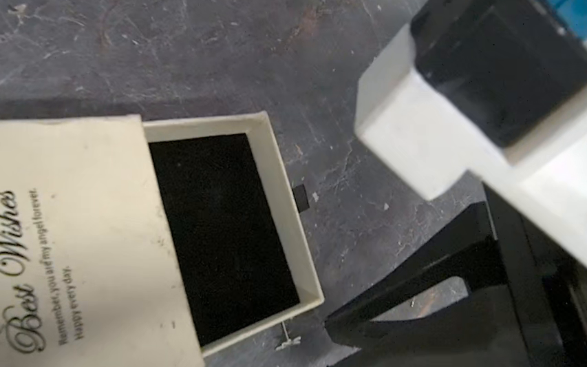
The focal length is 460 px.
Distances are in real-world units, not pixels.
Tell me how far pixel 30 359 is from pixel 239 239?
80mm

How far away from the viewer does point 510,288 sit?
0.139 metres

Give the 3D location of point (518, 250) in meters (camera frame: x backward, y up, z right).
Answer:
(-0.146, -0.020, 0.072)

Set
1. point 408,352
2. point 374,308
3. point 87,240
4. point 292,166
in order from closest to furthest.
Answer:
point 87,240, point 408,352, point 374,308, point 292,166

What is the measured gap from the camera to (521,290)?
13.5cm

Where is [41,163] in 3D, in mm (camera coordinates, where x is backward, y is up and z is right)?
(-130, 5, -70)

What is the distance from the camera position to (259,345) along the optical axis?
0.192 m

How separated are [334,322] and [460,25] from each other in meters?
0.134

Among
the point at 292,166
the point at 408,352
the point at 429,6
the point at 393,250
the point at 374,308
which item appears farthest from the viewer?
the point at 393,250

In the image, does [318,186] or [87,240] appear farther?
[318,186]

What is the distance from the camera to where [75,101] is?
177 millimetres

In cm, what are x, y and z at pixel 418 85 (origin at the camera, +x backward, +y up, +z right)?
(-10.0, 2.0, 2.7)

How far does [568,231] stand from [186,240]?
118 mm

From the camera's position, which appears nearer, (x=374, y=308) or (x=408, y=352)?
(x=408, y=352)

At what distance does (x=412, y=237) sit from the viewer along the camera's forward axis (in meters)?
0.273

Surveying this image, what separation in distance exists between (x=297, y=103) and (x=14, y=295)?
0.165 metres

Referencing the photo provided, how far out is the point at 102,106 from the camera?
18.3 centimetres

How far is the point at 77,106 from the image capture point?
177mm

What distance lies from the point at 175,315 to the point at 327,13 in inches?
8.28

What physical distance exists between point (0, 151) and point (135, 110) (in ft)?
0.231

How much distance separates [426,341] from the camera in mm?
152

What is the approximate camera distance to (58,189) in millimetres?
131

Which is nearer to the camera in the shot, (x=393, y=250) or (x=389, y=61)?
(x=389, y=61)
